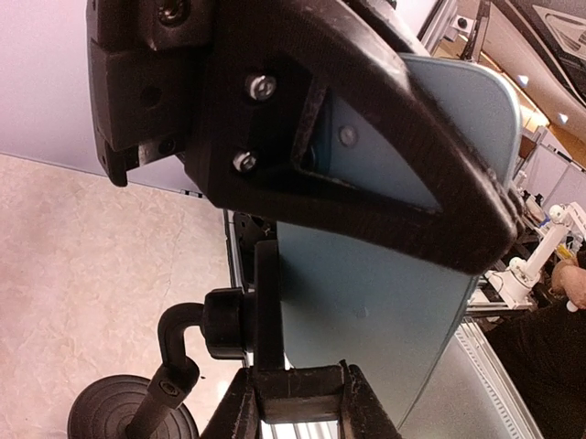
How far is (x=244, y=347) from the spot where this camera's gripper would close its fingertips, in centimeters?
2.4

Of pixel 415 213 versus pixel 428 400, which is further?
pixel 428 400

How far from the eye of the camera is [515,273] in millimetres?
817

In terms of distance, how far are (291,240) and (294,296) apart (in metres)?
0.026

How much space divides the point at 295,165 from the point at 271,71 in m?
0.030

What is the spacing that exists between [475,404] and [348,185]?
1.977 ft

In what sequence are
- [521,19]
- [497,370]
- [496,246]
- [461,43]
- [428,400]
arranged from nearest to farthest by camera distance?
[496,246], [428,400], [497,370], [461,43], [521,19]

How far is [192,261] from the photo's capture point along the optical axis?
0.499 m

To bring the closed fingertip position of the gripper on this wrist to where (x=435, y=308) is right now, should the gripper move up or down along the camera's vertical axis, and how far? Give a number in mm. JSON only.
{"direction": "up", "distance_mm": 27}

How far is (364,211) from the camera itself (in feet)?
0.238

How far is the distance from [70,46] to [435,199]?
69.5 cm

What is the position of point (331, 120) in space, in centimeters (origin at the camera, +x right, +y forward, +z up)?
(1.0, 7.9, 2.5)

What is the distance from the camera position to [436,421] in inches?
16.03

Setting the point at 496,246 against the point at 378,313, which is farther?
the point at 378,313

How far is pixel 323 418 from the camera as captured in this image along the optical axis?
6.5cm

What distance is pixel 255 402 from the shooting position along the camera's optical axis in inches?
2.90

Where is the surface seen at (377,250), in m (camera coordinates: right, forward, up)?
(0.023, 0.087, -0.008)

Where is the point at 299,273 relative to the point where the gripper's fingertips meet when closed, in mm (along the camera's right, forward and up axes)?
(1, 25, 31)

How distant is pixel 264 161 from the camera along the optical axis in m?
0.082

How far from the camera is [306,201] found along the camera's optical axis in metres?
0.079

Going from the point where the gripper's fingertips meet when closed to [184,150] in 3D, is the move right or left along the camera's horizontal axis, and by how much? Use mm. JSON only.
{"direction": "left", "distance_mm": 34}

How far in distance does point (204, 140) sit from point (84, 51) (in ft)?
2.063

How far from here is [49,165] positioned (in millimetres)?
513

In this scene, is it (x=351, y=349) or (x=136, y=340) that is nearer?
(x=351, y=349)

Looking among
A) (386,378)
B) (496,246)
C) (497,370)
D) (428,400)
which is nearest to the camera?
(496,246)

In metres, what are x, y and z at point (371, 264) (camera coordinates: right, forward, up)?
(0.022, 0.091, -0.013)

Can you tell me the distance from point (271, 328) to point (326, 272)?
1.04 inches
